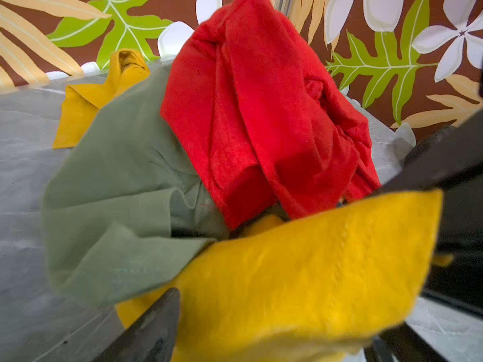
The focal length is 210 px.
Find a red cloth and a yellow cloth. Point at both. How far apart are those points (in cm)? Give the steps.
Red cloth: at (274, 136), depth ~ 13.1 cm
Yellow cloth: at (86, 98), depth ~ 28.0 cm
Difference in the image plane ~ 26.1 cm
Depth difference = 28.0 - 13.1 = 14.9 cm
Straight-line distance = sqrt(difference in the image plane**2 + depth difference**2) = sqrt(26.1**2 + 14.9**2) = 30.1 cm
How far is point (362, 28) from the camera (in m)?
0.47
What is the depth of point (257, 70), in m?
0.13
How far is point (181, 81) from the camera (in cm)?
14.7
